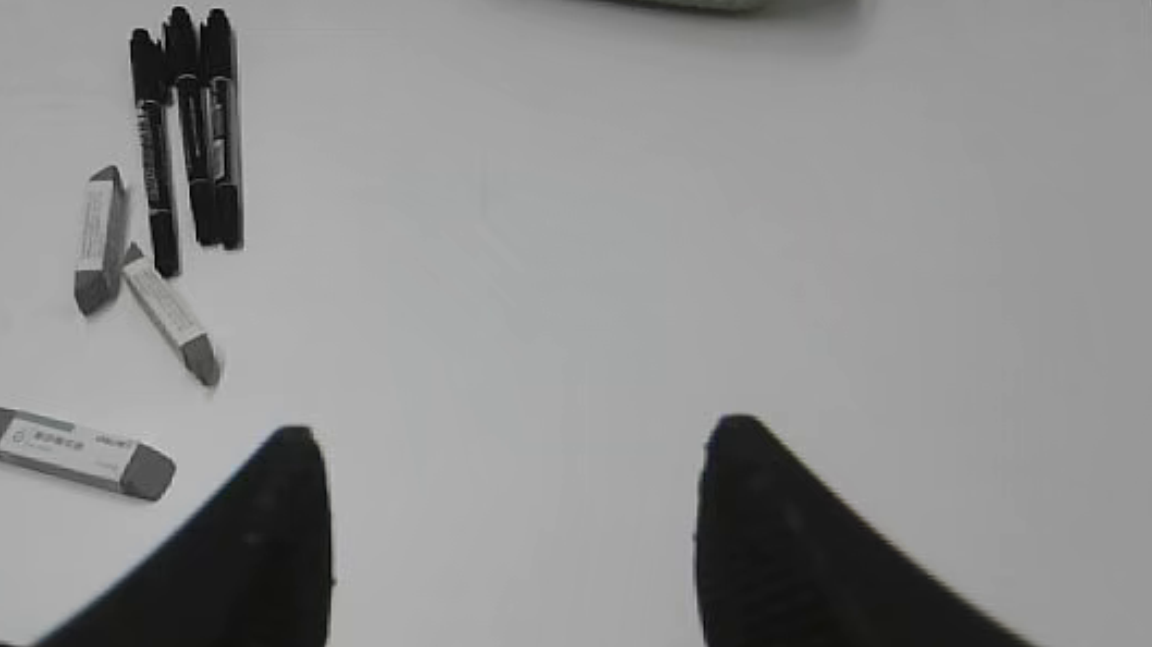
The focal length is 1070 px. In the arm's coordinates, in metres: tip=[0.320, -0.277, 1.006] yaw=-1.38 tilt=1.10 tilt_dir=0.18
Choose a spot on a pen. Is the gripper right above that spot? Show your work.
Pen: at (146, 62)
Spot straight below the gripper: below the picture
Offset right in the picture ≈ -0.151 m
Offset up in the picture ≈ 0.310 m
Picture right, in the arm's axes = (cos(yaw), sin(yaw)) = (cos(-1.38), sin(-1.38)) = (0.190, -0.982)
Picture up, in the arm's axes = (-sin(yaw), cos(yaw)) = (0.982, 0.190)
Move = offset right × picture right + offset up × picture up = -0.151 × (0.190, -0.982) + 0.310 × (0.982, 0.190) = (0.276, 0.207) m
New position = tip + move = (0.320, -0.277) + (0.276, 0.207) = (0.596, -0.070) m
Length of the move = √(0.276² + 0.207²) = 0.345 m
Lined up (within 0.02 m)? 0.345 ≥ 0.02, so no
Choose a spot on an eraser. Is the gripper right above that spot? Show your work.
Eraser: at (51, 445)
Spot straight below the gripper: below the picture
Offset right in the picture ≈ -0.147 m
Offset up in the picture ≈ 0.126 m
Picture right, in the arm's axes = (cos(yaw), sin(yaw)) = (cos(-1.38), sin(-1.38)) = (0.190, -0.982)
Picture up, in the arm's axes = (-sin(yaw), cos(yaw)) = (0.982, 0.190)
Move = offset right × picture right + offset up × picture up = -0.147 × (0.190, -0.982) + 0.126 × (0.982, 0.190) = (0.096, 0.168) m
New position = tip + move = (0.320, -0.277) + (0.096, 0.168) = (0.416, -0.109) m
Length of the move = √(0.096² + 0.168²) = 0.193 m
Lined up (within 0.02 m)? 0.193 ≥ 0.02, so no
